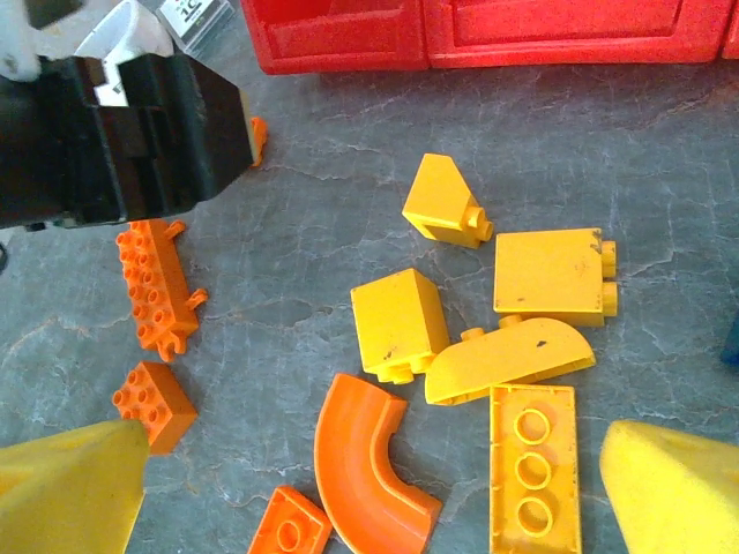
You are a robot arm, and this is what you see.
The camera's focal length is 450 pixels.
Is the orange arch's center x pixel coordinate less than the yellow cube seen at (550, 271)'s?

yes

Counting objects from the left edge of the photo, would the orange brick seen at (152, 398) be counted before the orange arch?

yes

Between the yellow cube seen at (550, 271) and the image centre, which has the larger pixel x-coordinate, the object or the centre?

the object

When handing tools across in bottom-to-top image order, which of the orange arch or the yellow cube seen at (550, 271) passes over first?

the orange arch

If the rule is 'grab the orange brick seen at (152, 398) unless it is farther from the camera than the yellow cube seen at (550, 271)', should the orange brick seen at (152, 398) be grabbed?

no

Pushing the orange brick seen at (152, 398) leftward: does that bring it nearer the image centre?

no

